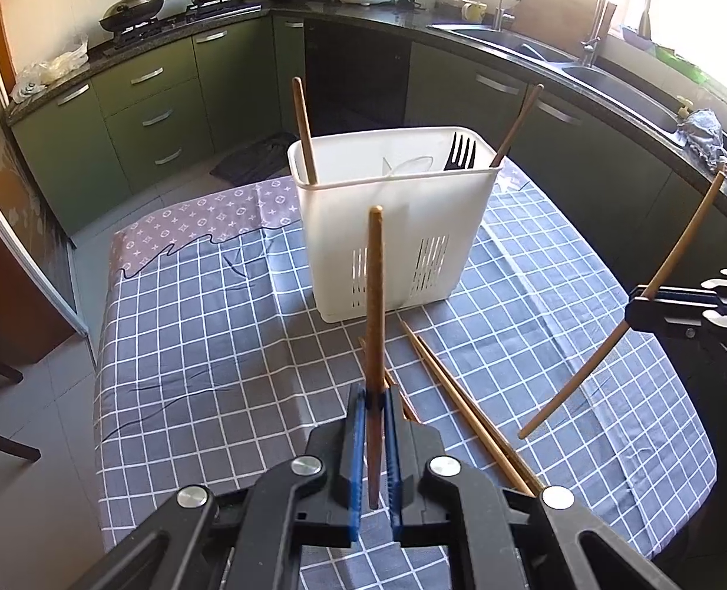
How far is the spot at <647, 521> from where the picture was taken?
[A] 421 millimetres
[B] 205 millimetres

[B] 205 millimetres

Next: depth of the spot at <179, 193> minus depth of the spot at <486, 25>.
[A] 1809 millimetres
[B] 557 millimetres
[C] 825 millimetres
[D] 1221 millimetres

[B] 557 millimetres

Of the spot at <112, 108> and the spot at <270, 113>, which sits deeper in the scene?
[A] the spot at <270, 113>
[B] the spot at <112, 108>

[A] the spot at <270, 113>

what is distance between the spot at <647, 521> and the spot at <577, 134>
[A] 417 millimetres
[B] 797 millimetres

[B] 797 millimetres

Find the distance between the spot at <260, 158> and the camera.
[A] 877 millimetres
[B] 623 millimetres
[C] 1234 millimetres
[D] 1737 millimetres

[D] 1737 millimetres

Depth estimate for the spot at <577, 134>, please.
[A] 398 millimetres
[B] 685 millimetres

[B] 685 millimetres

